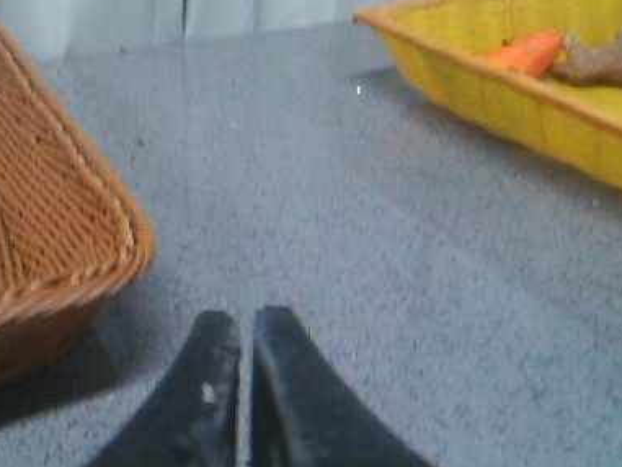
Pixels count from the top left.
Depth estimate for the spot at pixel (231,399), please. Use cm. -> 8.7 cm
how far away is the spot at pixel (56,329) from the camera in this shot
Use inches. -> 11.7 in
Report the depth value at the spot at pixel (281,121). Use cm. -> 57.6 cm
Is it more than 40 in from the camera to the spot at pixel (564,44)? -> No
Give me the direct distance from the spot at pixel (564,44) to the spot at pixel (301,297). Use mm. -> 382 mm
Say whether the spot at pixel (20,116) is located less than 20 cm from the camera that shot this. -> No
